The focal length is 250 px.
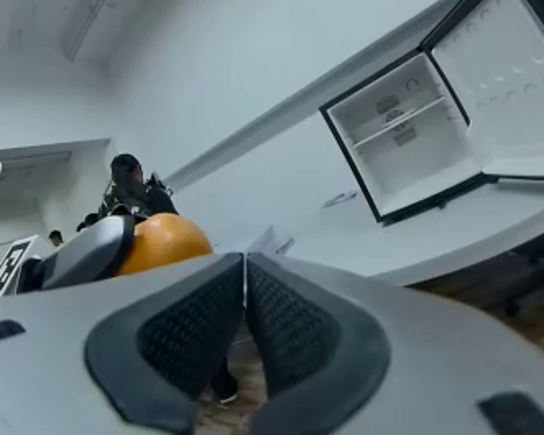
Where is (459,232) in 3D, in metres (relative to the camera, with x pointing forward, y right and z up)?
(0.586, 0.473, -0.064)

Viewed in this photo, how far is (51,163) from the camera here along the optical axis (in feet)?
11.074

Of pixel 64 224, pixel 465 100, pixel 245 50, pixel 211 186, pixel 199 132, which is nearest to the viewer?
pixel 465 100

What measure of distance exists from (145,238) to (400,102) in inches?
40.24

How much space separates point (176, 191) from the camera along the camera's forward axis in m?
2.330

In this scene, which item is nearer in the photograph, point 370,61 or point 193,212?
point 370,61

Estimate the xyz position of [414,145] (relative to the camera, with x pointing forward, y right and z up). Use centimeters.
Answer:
(89.5, 56.8, 25.1)

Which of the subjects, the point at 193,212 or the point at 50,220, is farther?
the point at 50,220

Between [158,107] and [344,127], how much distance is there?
1827 millimetres

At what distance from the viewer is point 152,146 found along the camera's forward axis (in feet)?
7.084

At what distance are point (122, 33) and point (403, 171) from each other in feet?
9.374

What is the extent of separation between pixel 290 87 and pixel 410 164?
2.864ft

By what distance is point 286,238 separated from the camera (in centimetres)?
190.8

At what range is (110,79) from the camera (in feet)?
7.148

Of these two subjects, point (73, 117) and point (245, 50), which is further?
point (73, 117)

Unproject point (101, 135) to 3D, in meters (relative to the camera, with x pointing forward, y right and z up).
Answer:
(2.066, -1.729, 0.736)

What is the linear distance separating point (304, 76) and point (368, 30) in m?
0.460

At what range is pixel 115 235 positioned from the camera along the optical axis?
5.16 inches

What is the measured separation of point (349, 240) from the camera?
950 millimetres

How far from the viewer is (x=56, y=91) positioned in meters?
1.694

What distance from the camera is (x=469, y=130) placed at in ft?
2.015

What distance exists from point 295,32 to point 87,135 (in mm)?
2142

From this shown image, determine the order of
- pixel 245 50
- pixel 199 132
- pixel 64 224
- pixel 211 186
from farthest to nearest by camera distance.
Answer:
pixel 64 224, pixel 211 186, pixel 199 132, pixel 245 50
